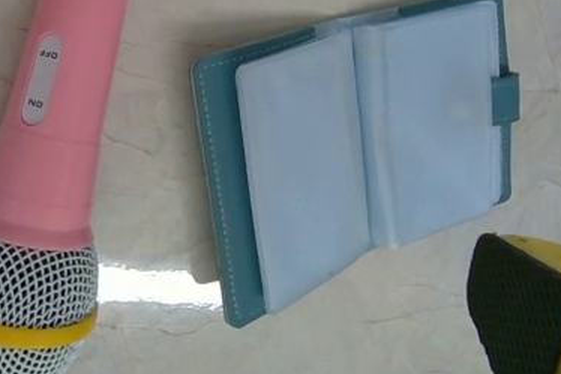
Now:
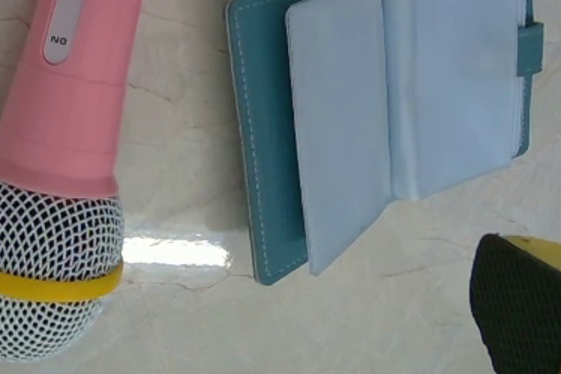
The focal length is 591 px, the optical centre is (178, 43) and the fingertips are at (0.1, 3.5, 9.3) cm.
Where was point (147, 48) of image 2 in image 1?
[126, 104]
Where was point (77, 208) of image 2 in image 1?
[50, 259]
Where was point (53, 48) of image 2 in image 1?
[30, 111]
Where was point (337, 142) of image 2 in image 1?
[307, 192]
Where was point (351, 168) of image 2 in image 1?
[324, 217]
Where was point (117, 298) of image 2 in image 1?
[100, 342]
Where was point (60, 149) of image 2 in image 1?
[37, 204]
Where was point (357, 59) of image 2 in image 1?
[328, 112]
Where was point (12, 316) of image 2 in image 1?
out of view
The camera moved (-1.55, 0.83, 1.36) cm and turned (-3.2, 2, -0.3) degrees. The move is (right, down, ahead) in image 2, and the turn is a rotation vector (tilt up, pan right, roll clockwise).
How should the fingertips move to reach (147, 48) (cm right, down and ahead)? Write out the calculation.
Same point in image 1: (126, 104)
Lens distortion: small
With the camera's turn undone = (126, 104) rotated by (3.2, -2, 0.3) degrees = (105, 71)
Disparity in x = 105 - 147 = -42 px
Pixels from centre = 105 - 178 = -73 px
Depth = (focal length * move right - pixels from centre * move ahead) / disparity = (591 * (-1.55) - (-73) * 1.36) / (-42) = (-916.05 - (-99.28)) / (-42) = -816.77 / (-42) = 19.4 cm
Right of the camera = (x - centre x) * depth / focal length = (147 - 178) * 19.4 / 591 = -1.0 cm
Down from the camera = (y - centre y) * depth / focal length = (48 - 43) * 19.4 / 591 = 0.2 cm
Offset = (right, down, depth) - fingertips = (-1.0, 0.2, 19.4) - (0.1, 3.5, 9.3) = (-1.1, -3.3, 10.1) cm
Would the fingertips close on that exact spot? no
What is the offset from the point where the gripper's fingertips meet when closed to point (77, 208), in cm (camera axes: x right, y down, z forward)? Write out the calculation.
Same point in image 1: (50, 259)
Lens distortion: small
With the camera's turn undone = (50, 259) rotated by (3.2, -2, 0.3) degrees = (30, 223)
Disparity in x = 30 - 77 = -47 px
Pixels from centre = 30 - 178 = -148 px
Depth = (focal length * move right - pixels from centre * move ahead) / disparity = (591 * (-1.55) - (-148) * 1.36) / (-47) = (-916.05 - (-201.28)) / (-47) = -714.77 / (-47) = 15.2 cm
Right of the camera = (x - centre x) * depth / focal length = (77 - 178) * 15.2 / 591 = -2.6 cm
Down from the camera = (y - centre y) * depth / focal length = (208 - 43) * 15.2 / 591 = 4.2 cm
Offset = (right, down, depth) - fingertips = (-2.6, 4.2, 15.2) - (0.1, 3.5, 9.3) = (-2.7, 0.7, 5.9) cm
Would the fingertips close on that exact spot? no
